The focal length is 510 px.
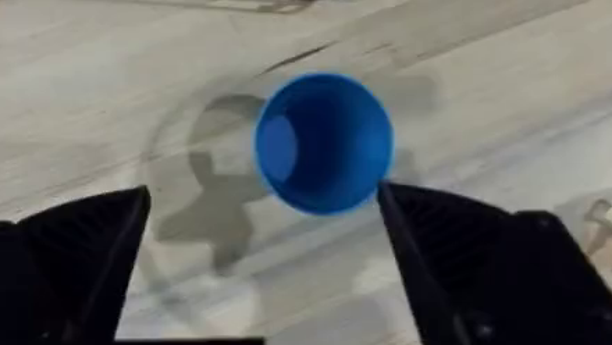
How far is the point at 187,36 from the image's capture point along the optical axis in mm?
352

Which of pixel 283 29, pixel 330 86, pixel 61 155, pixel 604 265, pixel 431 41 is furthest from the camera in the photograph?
pixel 604 265

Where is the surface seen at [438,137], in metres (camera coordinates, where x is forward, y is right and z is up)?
(0.391, 0.098, 0.027)

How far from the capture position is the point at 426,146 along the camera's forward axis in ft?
1.278

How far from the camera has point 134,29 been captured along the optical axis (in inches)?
13.53

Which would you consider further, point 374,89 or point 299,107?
point 374,89

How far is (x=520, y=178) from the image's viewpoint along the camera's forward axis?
405 mm

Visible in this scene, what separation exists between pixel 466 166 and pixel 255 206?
162 millimetres

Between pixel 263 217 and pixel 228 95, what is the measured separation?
91 mm

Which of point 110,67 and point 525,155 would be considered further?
point 525,155

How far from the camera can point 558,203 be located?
0.412 metres

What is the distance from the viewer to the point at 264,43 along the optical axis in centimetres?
36.3

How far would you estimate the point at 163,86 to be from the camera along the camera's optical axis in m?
0.349

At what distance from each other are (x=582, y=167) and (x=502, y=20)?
0.130 m

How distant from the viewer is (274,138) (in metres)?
0.361

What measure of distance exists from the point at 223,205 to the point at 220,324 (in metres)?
0.084

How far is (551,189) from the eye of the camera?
16.16 inches

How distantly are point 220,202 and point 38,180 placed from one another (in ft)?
0.412

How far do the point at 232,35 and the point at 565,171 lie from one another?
274mm

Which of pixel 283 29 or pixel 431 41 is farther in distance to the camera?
pixel 431 41

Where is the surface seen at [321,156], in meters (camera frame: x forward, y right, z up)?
(0.350, 0.010, 0.011)

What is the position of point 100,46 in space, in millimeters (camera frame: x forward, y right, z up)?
(339, -143, 88)

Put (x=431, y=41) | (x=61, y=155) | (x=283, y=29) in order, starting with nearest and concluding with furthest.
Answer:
1. (x=61, y=155)
2. (x=283, y=29)
3. (x=431, y=41)
